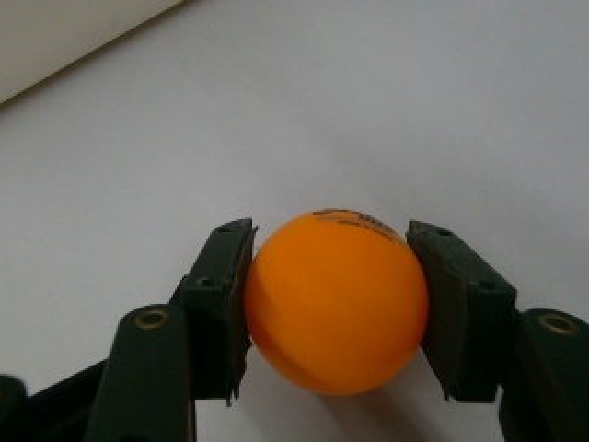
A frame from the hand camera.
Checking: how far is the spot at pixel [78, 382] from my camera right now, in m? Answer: 0.061
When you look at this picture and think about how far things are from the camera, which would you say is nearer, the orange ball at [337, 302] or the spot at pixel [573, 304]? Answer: orange ball at [337, 302]
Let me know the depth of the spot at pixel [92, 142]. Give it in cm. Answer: 16.5
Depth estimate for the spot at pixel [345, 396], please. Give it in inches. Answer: 4.3
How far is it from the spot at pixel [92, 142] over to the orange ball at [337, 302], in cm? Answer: 14.3
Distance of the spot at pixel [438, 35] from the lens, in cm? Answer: 17.8
